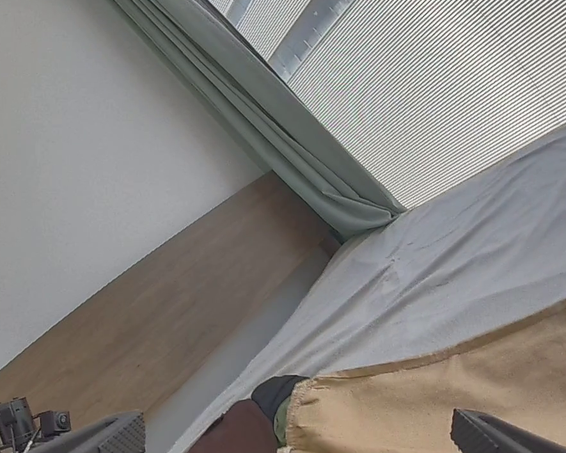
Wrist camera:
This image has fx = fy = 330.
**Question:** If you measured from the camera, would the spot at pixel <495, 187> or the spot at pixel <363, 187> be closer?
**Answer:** the spot at pixel <495, 187>

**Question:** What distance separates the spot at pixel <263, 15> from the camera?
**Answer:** 1.28 meters

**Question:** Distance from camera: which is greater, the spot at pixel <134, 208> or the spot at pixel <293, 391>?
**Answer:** the spot at pixel <134, 208>

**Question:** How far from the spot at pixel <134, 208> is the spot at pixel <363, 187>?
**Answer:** 0.88 meters

